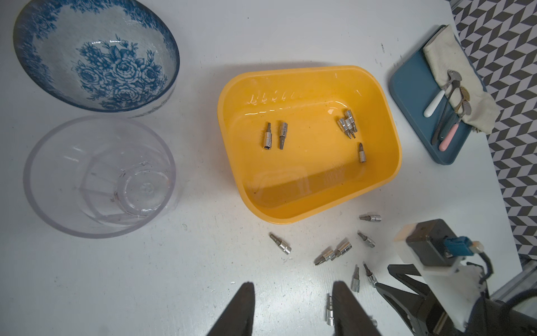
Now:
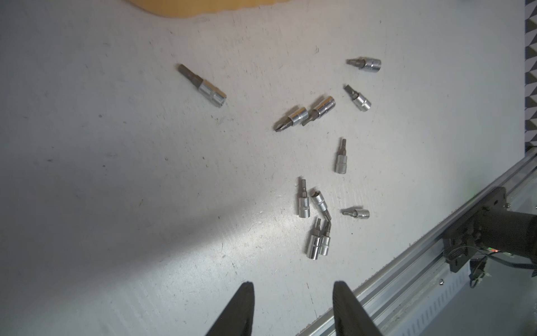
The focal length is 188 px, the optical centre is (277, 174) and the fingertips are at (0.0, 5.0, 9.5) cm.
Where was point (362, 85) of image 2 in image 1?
[369, 231]
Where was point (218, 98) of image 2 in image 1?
[288, 249]
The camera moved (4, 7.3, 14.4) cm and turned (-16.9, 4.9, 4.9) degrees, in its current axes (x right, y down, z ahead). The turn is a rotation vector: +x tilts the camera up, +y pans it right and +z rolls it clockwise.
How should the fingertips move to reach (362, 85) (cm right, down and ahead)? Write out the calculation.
Same point in image 1: (369, 231)
Lens distortion: small, but non-square pixels can throw off triangulation
Depth: about 22.0 cm
Right of the camera: about 9.9 cm
Down from the camera: about -9.7 cm
Offset = (right, down, depth) - fingertips = (9.9, -9.7, 22.0) - (0.0, 5.0, 9.5) = (9.9, -14.7, 12.5) cm
Between the fingers? no
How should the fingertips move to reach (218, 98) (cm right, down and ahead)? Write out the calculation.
Same point in image 1: (288, 249)
Lens distortion: small, but non-square pixels can throw off triangulation
Depth: about 14.6 cm
Right of the camera: about -4.6 cm
Down from the camera: about -5.5 cm
Offset = (right, down, depth) - fingertips = (-4.6, -5.5, 14.6) - (0.0, 5.0, 9.5) = (-4.6, -10.5, 5.1) cm
Between the fingers? no
